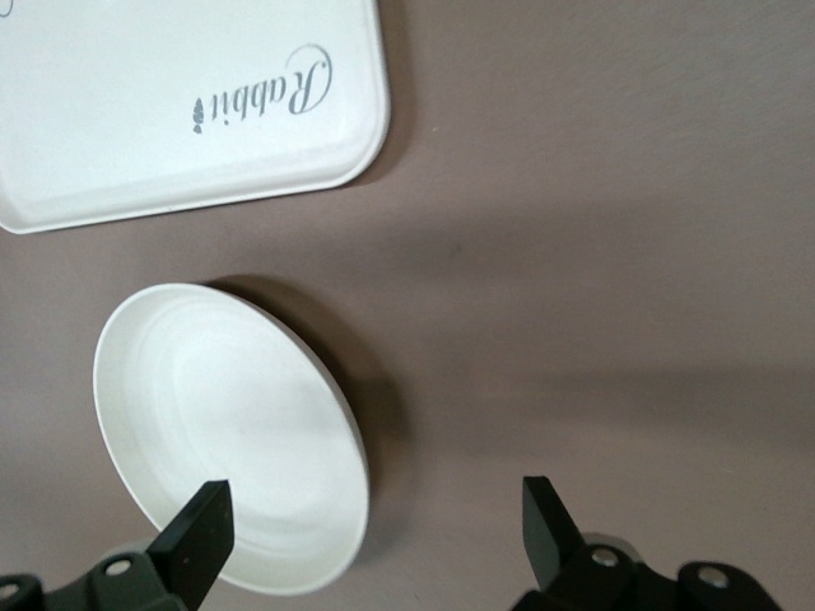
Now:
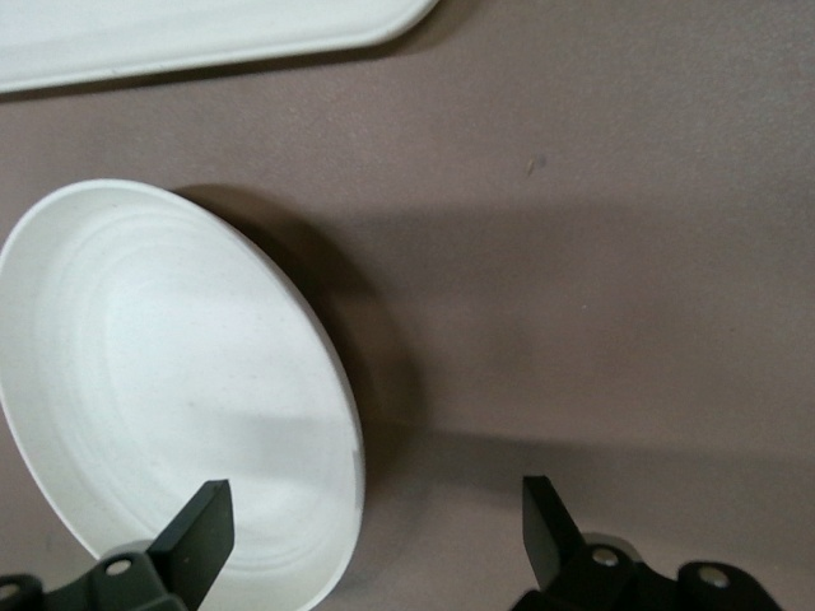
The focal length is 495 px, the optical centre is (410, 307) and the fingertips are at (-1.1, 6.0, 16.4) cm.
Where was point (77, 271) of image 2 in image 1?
[150, 342]
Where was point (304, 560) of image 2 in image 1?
[331, 540]
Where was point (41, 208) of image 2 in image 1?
[124, 306]
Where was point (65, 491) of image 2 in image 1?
[156, 506]
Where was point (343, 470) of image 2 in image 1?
[353, 469]
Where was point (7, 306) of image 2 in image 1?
[104, 372]
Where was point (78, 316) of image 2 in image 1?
[153, 374]
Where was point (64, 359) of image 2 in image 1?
[145, 406]
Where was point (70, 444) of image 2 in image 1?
[155, 469]
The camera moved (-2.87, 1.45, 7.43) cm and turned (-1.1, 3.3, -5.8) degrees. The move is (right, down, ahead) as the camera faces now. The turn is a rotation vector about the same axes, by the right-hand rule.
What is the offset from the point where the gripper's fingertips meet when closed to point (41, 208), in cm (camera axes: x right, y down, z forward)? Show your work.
In image 1: (124, 306)
Lens distortion: small
Corrected for the turn = (124, 306) rotated by (1.1, -3.3, 5.8) degrees = (87, 265)
Disparity in y = 265 - 208 = 57 px
Pixels from centre = 265 - 307 = -42 px
Depth = (focal length · move down - pixels from centre · move ahead) / disparity = (495 · 1.45 - (-42) · 7.43) / 57 = (717.75 - (-312.06)) / 57 = 1029.81 / 57 = 18.1 cm
Right of the camera ≈ -13.7 cm
Down from the camera ≈ -3.7 cm
From the fingertips = (right, down, depth) - fingertips = (-13.7, -3.7, 18.1) - (-1.1, 6.0, 16.4) = (-12.6, -9.7, 1.7) cm
If I closed now, would that point be between the fingertips? no
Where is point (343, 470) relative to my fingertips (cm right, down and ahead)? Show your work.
In image 1: (353, 469)
Lens distortion: small
Corrected for the turn = (353, 469) rotated by (1.1, -3.3, 5.8) degrees = (309, 452)
Disparity in x = 309 - 343 = -34 px
Pixels from centre = 309 - 410 = -101 px
Depth = (focal length · move right - pixels from centre · move ahead) / disparity = (495 · (-2.87) - (-101) · 7.43) / (-34) = (-1420.65 - (-750.43)) / (-34) = -670.22 / (-34) = 19.7 cm
Right of the camera = (x - centre x) · depth / focal length = (343 - 410) · 19.7 / 495 = -2.7 cm
Down from the camera = (y - centre y) · depth / focal length = (470 - 307) · 19.7 / 495 = 6.5 cm
From the fingertips = (right, down, depth) - fingertips = (-2.7, 6.5, 19.7) - (-1.1, 6.0, 16.4) = (-1.6, 0.5, 3.3) cm
If I closed now, would that point be between the fingertips? no
